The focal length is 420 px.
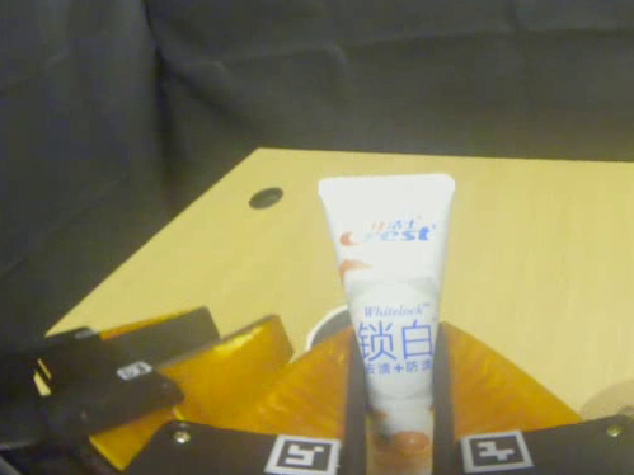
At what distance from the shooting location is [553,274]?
336 mm

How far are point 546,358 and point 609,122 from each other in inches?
15.22

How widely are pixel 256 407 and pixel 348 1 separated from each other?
62.4cm

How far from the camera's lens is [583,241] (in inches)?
13.78

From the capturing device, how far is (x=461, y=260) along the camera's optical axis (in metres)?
0.391

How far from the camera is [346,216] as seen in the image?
0.388ft

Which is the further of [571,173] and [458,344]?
[571,173]

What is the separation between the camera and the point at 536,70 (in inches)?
17.52

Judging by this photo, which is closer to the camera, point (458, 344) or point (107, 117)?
point (458, 344)

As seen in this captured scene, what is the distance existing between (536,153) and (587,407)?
0.442m

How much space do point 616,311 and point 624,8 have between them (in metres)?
0.401

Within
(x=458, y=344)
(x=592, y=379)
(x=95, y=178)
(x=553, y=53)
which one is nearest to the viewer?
(x=458, y=344)

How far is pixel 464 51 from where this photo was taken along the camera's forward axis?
489 millimetres

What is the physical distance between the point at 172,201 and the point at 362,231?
0.907m

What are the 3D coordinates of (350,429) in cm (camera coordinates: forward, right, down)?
(9.2, 0.6, 5.5)

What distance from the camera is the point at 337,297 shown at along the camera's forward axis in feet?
1.320

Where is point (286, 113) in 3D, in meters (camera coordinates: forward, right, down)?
(0.747, -0.063, -0.263)

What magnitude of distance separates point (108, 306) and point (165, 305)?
0.312ft

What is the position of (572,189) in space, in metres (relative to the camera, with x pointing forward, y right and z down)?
(0.415, 0.301, -0.054)

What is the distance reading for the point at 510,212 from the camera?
0.424 meters

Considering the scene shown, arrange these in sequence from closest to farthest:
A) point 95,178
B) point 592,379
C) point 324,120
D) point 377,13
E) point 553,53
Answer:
point 592,379 → point 553,53 → point 377,13 → point 324,120 → point 95,178

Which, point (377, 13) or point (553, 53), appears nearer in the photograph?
point (553, 53)

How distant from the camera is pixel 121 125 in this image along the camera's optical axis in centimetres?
82.0
